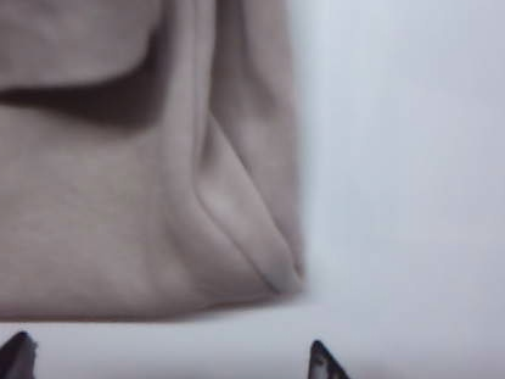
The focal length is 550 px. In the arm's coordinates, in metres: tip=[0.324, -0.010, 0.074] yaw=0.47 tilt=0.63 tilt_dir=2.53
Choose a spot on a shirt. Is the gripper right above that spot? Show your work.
Shirt: pixel (9, 174)
Where the gripper would land: (234, 294)
Gap right in the picture ≈ -0.068 m
Gap up in the picture ≈ 0.025 m
Picture right, in the arm's axes = (cos(yaw), sin(yaw)) = (cos(0.47), sin(0.47)) = (0.892, 0.453)
Picture up, in the arm's axes = (-sin(yaw), cos(yaw)) = (-0.453, 0.892)
Move = gap right × picture right + gap up × picture up = -0.068 × (0.892, 0.453) + 0.025 × (-0.453, 0.892) = (-0.072, -0.009) m
New position = tip + move = (0.324, -0.010) + (-0.072, -0.009) = (0.252, -0.019) m
Length of the move = √((-0.072)² + (-0.009)²) = 0.073 m
Lined up (within 0.02 m)? 0.073 ≥ 0.02, so no
